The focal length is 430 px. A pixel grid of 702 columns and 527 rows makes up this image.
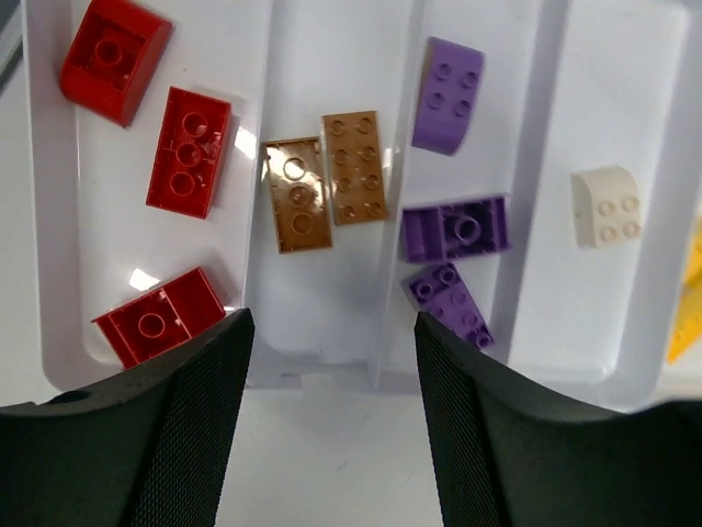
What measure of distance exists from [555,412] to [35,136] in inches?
9.33

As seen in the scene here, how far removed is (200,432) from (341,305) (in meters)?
0.170

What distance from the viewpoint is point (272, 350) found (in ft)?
0.875

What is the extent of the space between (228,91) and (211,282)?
4.33 inches

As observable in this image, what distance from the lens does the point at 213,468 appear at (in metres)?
0.111

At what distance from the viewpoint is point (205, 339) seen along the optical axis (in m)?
0.114

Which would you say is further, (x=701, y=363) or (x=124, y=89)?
(x=701, y=363)

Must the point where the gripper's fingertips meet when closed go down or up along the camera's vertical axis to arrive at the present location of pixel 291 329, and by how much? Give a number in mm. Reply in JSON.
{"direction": "down", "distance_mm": 22}

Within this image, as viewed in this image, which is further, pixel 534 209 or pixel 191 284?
pixel 534 209

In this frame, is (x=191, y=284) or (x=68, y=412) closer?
(x=68, y=412)

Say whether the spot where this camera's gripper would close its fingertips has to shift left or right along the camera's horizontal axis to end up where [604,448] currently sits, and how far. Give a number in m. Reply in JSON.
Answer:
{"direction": "right", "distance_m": 0.033}

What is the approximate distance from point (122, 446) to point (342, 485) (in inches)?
10.07

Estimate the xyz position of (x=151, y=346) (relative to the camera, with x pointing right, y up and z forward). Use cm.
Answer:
(-10.2, -4.2, 22.1)

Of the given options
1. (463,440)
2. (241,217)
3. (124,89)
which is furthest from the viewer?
(241,217)

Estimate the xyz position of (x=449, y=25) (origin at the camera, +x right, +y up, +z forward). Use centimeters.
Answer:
(5.8, 13.9, 24.6)

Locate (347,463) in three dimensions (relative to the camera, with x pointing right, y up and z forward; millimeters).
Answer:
(-2, -133, 288)

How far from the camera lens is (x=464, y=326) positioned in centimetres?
25.6

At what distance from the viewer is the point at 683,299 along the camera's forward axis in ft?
0.926

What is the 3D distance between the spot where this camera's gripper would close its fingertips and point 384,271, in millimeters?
115

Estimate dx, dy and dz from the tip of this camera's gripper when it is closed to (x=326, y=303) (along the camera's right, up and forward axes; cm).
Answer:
(-0.8, -0.5, 11.7)

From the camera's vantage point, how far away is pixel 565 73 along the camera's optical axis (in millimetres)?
258

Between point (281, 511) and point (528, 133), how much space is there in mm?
293

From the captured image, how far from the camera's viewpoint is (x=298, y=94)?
24.5 cm

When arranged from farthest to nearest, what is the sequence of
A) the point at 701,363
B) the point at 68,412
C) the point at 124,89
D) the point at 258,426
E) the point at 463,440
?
the point at 701,363
the point at 258,426
the point at 124,89
the point at 463,440
the point at 68,412

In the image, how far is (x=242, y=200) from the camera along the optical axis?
9.86 inches

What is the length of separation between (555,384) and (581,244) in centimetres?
9.7

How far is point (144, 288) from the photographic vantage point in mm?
252
